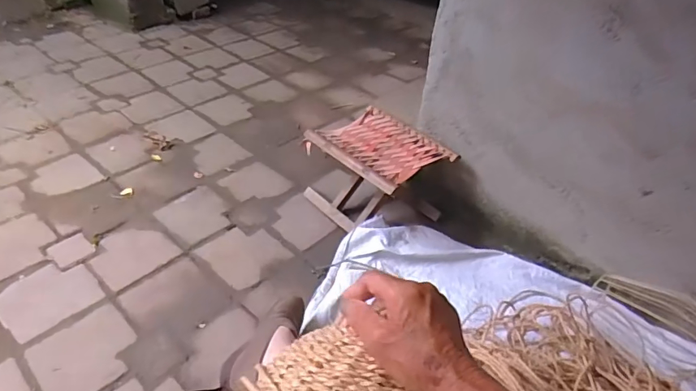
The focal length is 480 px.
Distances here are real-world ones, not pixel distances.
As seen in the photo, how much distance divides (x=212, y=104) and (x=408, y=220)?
933mm

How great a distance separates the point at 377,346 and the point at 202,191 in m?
1.167

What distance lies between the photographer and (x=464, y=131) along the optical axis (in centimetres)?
128.3

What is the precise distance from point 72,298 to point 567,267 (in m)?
1.230

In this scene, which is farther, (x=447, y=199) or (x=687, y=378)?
(x=447, y=199)

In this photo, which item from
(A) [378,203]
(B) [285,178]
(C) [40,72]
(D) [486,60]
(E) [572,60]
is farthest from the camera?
(C) [40,72]

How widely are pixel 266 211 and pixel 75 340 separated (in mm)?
573

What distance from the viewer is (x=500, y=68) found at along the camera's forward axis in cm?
113.8

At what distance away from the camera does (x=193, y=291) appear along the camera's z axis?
1.132 meters

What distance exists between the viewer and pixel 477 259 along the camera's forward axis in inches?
50.86

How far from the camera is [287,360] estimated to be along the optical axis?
1.253ft

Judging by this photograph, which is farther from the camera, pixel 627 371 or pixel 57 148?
pixel 57 148

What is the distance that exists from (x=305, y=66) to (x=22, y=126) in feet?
3.870

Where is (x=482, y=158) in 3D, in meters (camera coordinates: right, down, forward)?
(0.362, -0.100, 1.289)

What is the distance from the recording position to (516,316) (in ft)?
3.741

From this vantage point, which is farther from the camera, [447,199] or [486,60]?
[447,199]

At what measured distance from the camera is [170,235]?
4.213 ft

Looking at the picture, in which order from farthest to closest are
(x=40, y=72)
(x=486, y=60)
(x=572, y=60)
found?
1. (x=40, y=72)
2. (x=486, y=60)
3. (x=572, y=60)

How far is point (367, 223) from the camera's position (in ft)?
4.266

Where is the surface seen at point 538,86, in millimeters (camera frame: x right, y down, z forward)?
(435, -250, 1099)

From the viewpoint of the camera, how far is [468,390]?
328 mm

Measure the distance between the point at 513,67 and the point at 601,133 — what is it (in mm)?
242

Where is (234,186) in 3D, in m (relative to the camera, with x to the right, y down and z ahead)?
(-0.348, -0.028, 1.442)
